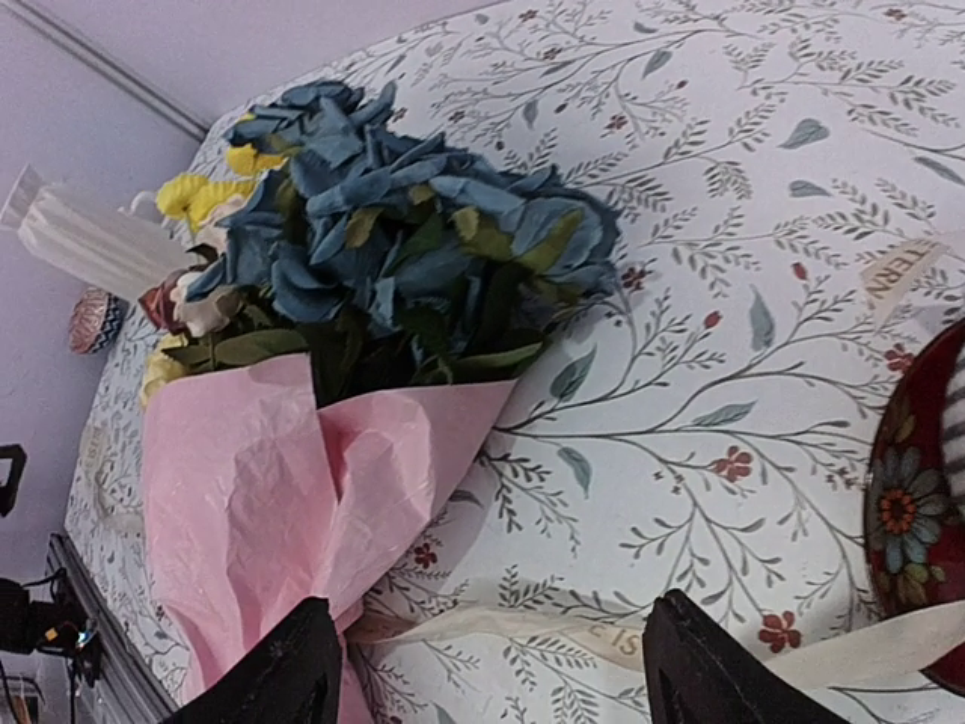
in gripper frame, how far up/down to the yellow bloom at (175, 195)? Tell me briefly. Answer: Move the gripper 5.9cm up.
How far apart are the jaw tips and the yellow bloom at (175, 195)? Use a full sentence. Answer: From the end effector fingertips to the yellow bloom at (175, 195) it is 39.7cm.
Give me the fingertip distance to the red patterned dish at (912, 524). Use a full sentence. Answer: The red patterned dish at (912, 524) is located 17.3cm from the end effector's fingertips.
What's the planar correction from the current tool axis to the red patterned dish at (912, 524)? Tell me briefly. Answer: Shift 16.5cm to the right and 3.2cm down.
